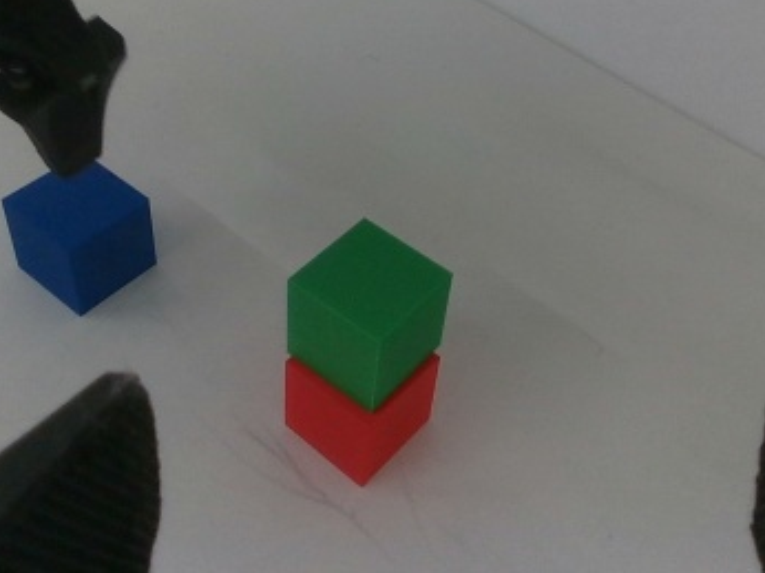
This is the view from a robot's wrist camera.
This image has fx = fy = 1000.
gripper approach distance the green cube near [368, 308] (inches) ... 10
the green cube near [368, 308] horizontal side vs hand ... left
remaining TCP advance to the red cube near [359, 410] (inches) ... 11
